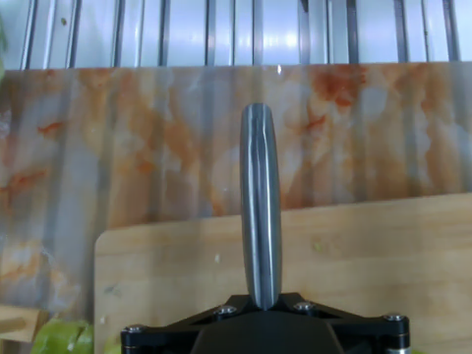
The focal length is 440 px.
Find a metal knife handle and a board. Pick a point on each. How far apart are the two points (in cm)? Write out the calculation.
Metal knife handle: pixel (258, 155), depth ≈ 15.9 cm
Board: pixel (458, 260), depth ≈ 30.8 cm
Offset in the image plane ≈ 14.9 cm
Depth offset = 30.8 - 15.9 = 14.9 cm
Straight-line distance = sqrt(offset in the image plane^2 + depth offset^2) = sqrt(14.9^2 + 14.9^2) = 21.1 cm
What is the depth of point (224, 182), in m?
0.350
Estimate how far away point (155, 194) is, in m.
0.351
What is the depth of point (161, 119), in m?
0.366
